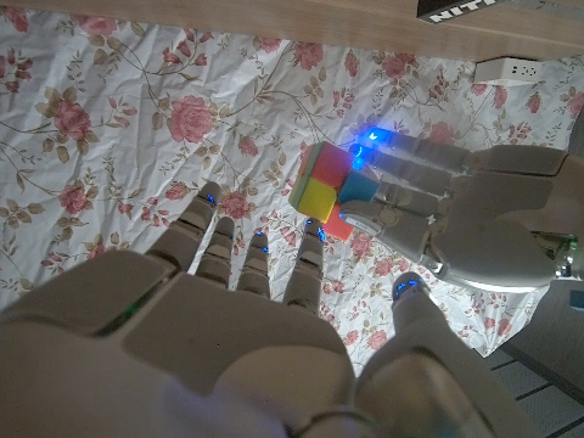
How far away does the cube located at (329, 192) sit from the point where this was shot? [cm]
Close to 19.9 cm.
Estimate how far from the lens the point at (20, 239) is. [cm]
Around 47.5 cm.
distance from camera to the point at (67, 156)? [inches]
18.4 in, roughly.
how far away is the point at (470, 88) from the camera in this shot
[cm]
73.7 cm, roughly.
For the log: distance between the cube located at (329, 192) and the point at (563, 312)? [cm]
Roughly 214.7 cm in a straight line.
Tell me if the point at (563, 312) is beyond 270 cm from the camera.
no
